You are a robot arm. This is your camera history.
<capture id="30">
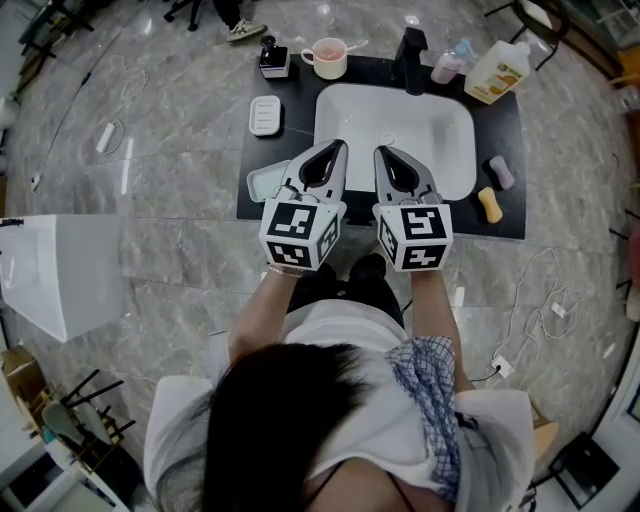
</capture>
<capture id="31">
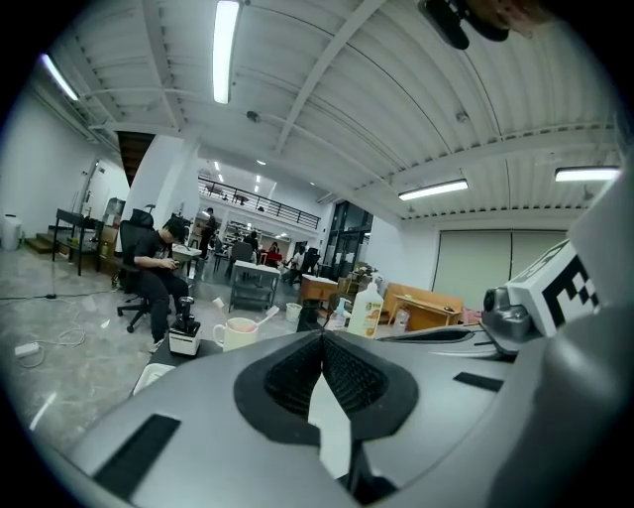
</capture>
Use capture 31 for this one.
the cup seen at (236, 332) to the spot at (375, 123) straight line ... 7.7 feet.
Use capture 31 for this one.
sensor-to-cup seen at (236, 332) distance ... 1.0 feet.
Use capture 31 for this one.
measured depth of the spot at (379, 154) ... 6.5 feet.
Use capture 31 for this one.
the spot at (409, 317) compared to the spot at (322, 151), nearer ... The spot at (322, 151).
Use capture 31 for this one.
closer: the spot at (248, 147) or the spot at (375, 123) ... The spot at (375, 123).
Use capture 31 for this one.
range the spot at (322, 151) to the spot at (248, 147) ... 4.3 feet.
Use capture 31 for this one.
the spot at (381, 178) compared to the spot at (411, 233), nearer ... The spot at (381, 178).
